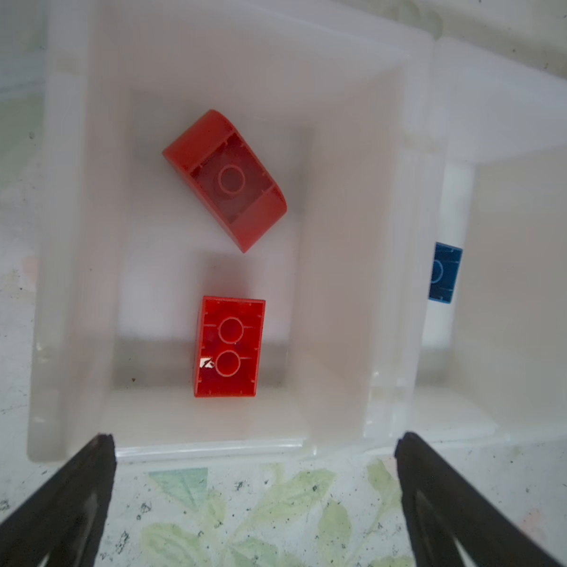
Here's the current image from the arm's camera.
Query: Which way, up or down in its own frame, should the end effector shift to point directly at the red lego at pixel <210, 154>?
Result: up
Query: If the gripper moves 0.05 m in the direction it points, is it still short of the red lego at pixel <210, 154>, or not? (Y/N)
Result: Y
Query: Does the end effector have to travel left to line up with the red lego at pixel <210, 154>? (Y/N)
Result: Y
